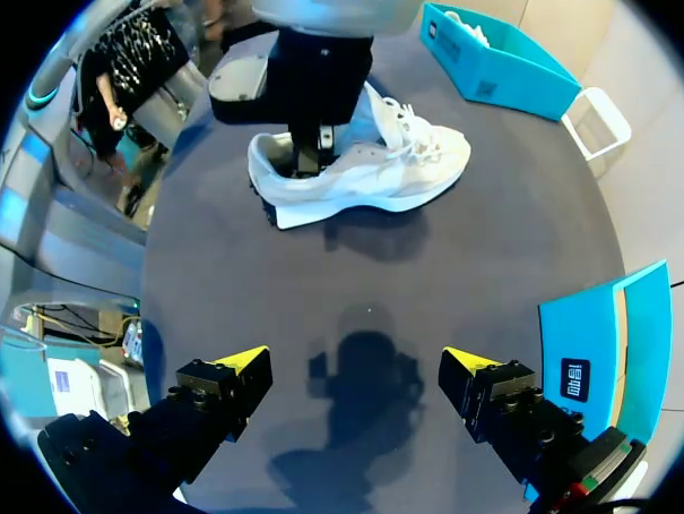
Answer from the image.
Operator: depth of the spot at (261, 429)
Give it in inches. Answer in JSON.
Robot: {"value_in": 9.5}
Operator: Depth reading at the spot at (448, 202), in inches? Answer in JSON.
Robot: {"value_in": 11.9}
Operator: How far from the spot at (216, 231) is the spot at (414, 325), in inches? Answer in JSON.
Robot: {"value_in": 12.1}
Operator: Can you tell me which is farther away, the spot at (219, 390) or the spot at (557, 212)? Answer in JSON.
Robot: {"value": "spot at (557, 212)"}
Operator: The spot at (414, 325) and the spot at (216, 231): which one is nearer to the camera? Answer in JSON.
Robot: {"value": "spot at (414, 325)"}
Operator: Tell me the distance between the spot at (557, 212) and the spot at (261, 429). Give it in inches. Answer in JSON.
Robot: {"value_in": 22.6}
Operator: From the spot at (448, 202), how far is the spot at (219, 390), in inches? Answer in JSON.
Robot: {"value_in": 12.9}
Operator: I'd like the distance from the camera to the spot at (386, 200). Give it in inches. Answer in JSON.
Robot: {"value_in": 11.2}
